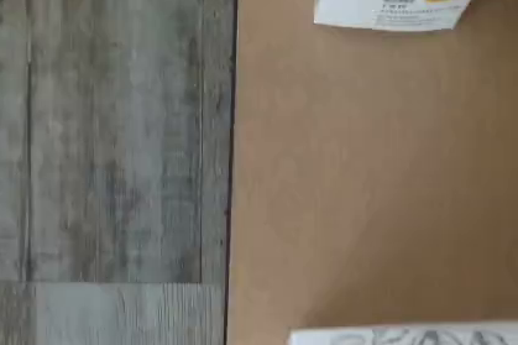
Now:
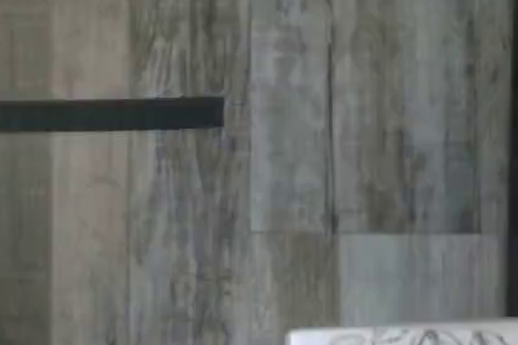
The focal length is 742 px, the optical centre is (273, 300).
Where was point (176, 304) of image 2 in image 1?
out of view
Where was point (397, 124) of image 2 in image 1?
[107, 156]
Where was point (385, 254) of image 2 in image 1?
[90, 306]
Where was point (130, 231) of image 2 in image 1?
out of view
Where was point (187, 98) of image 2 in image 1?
out of view
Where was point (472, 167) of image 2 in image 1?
[194, 207]
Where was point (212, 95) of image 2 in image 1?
out of view
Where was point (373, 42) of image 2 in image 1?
[81, 62]
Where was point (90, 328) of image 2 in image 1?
out of view
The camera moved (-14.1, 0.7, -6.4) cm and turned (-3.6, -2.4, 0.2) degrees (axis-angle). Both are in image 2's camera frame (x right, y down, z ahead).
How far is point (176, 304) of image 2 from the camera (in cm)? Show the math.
Match in image 1: out of view, so can't triangulate
Depth by eye ≈ 44.1 cm
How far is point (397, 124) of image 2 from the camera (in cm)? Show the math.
Match in image 1: (107, 156)
Lens distortion: small
Corrected for the turn = (107, 156) rotated by (3.6, 2.4, -0.2) degrees = (137, 109)
Parallax in x = 137 - 397 = -260 px
Pixels from centre = 137 - 273 = -136 px
Depth = (focal length · move right - pixels from centre · move ahead) / parallax = (742 · (-14.1) - (-136) · (-6.4)) / (-260) = (-10462.2 - 870.4) / (-260) = -11332.6 / (-260) = 43.6 cm
